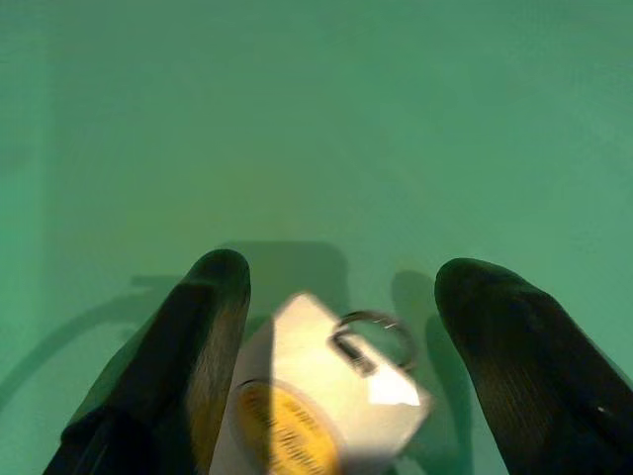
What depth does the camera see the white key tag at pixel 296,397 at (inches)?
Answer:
3.9
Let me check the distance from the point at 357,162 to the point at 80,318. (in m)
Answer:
0.120
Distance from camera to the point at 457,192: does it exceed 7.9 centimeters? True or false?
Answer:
True.
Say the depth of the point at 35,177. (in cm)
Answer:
17.7
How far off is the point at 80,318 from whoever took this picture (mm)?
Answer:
143
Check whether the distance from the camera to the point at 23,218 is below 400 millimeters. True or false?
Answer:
True.
